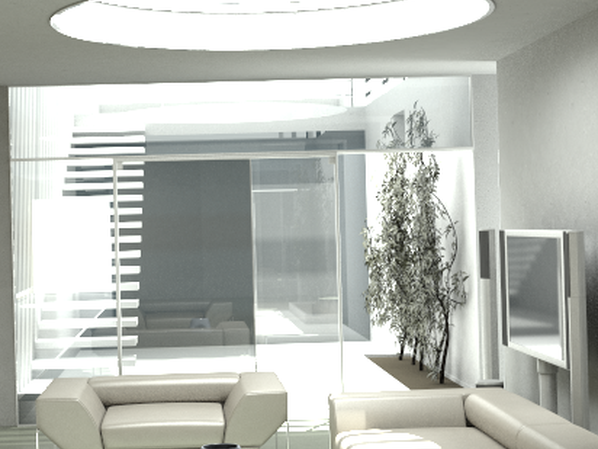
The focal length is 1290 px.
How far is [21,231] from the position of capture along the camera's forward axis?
10120mm

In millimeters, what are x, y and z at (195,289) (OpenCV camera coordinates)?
(-827, 519, 10203)

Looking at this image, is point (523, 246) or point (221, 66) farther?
point (221, 66)

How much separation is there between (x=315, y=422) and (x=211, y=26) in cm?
335

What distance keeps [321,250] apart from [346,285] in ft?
20.6

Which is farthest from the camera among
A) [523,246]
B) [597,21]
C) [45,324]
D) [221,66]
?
[45,324]

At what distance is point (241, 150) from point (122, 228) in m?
1.14

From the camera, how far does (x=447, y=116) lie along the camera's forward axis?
10.4 metres

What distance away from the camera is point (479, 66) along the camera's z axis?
9.88 metres

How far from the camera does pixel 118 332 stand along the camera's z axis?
10.1m

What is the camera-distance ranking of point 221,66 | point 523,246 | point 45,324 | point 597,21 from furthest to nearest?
point 45,324, point 221,66, point 523,246, point 597,21

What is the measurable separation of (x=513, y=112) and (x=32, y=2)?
13.1 ft

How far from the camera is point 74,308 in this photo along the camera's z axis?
10.2m

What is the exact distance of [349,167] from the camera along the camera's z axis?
54.2 feet

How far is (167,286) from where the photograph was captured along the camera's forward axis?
33.4 ft

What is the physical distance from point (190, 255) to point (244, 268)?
440 mm

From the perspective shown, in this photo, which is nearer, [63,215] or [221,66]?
[221,66]

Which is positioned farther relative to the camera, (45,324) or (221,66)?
(45,324)

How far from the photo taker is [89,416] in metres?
7.44

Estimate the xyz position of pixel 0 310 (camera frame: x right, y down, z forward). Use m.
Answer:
(-2.37, 0.68, 10.11)

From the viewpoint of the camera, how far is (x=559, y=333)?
7.41m

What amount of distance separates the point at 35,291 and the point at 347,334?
275 inches

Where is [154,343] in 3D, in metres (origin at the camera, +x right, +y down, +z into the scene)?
(-1.15, 0.94, 10.17)
